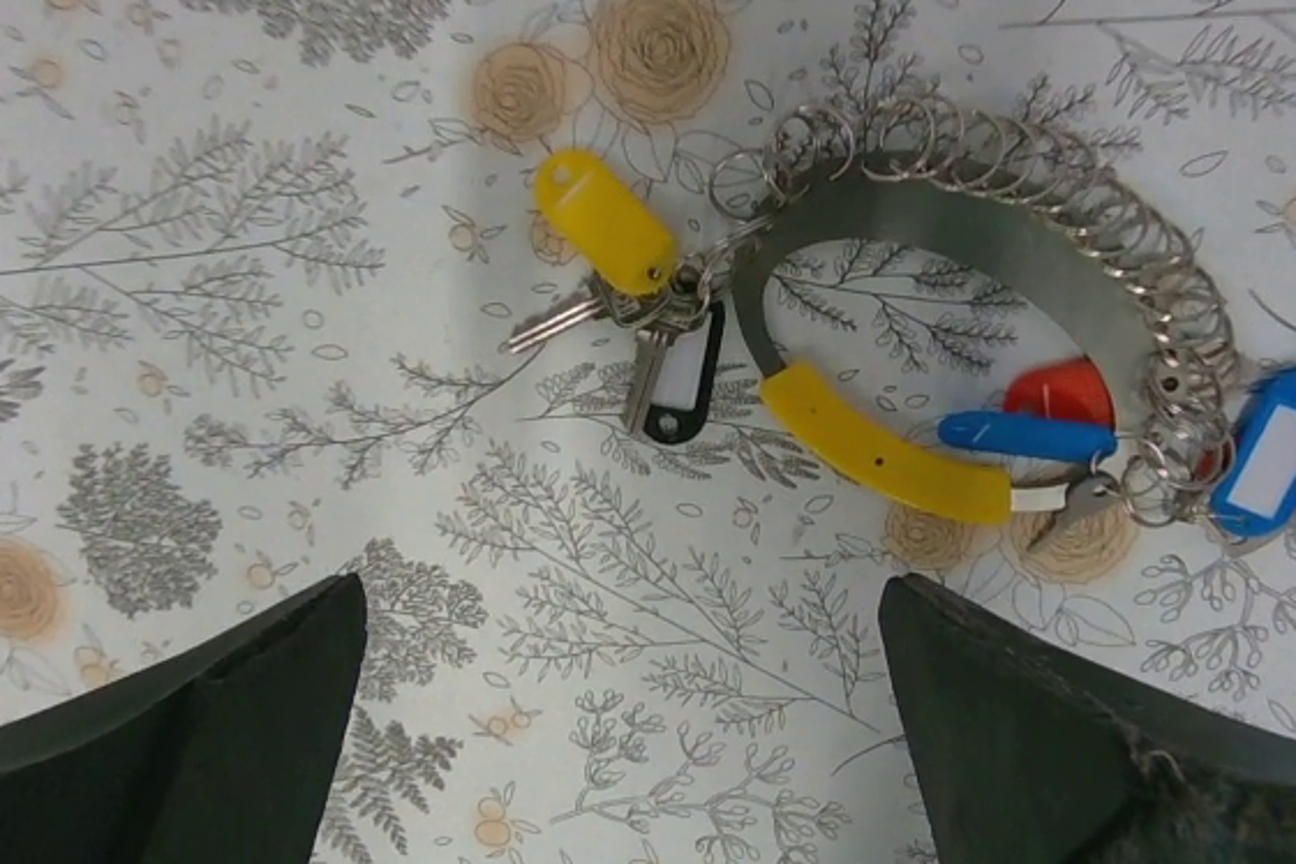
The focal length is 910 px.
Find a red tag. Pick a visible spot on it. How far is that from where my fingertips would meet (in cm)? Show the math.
Where the fingertips would meet: at (625, 592), depth ≈ 14.9 cm
Red tag: at (1066, 389), depth ≈ 25.7 cm
Ahead = object depth - fingertip depth = 25.7 - 14.9 = 10.8 cm
Right of the fingertips ≈ 12.5 cm
Down from the fingertips ≈ -4.4 cm
Straight-line distance = sqrt(ahead^2 + right^2 + down^2) = sqrt(10.8^2 + 12.5^2 + (-4.4)^2) = 17.1 cm
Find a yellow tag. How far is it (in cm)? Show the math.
Pixel: (587, 204)
Edge pixels: (546, 162), (663, 283)
Size in pixels = sqrt((663 - 546)^2 + (283 - 162)^2) = 168 px
True size ≈ 4.8 cm
Distance = focal length * true size / size in pixels = 910 * 4.8 / 168 = 26.0 cm
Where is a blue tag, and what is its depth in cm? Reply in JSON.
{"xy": [1292, 421], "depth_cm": 24.9}
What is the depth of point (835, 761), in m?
0.299
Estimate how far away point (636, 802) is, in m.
0.312
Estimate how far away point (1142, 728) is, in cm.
8.2
